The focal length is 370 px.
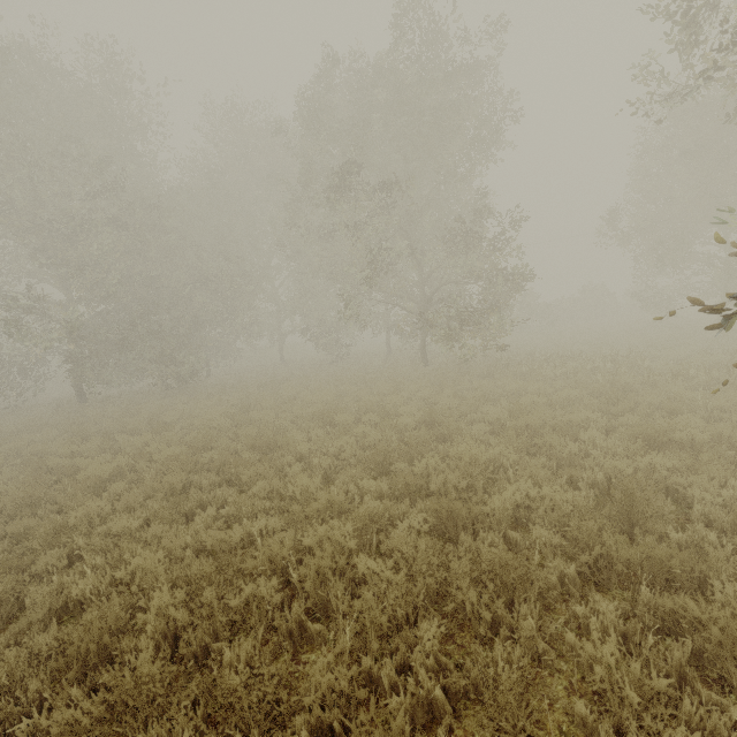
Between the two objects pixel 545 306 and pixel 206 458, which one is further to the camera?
pixel 545 306

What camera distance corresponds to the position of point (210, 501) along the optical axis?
7031 mm

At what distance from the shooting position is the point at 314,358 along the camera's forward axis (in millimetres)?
29750

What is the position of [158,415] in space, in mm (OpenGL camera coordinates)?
(-8385, -1861, -14703)

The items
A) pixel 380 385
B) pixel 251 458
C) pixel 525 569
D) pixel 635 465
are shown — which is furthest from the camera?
pixel 380 385

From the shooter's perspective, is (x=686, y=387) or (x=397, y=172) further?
(x=397, y=172)

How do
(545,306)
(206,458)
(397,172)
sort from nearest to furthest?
(206,458) → (397,172) → (545,306)

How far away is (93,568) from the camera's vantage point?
5.16 m

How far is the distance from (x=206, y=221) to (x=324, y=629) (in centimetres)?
2506

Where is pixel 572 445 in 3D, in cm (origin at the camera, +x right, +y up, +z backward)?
(363, -136, -655)

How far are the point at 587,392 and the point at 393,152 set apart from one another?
49.1ft

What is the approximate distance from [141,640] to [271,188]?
2404 centimetres

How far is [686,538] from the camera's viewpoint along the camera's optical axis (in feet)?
14.0

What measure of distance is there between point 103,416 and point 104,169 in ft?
34.1

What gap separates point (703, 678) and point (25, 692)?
19.0 ft

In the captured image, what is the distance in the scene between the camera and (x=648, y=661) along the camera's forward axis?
3.14 m

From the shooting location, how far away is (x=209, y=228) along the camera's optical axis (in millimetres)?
22719

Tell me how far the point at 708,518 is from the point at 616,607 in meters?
2.22

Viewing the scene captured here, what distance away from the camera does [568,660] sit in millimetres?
3240

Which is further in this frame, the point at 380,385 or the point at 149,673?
the point at 380,385

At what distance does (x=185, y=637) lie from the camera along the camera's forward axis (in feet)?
11.6

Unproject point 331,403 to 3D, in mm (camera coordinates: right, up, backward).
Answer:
(-1273, -1194, -12531)

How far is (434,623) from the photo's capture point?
367 centimetres
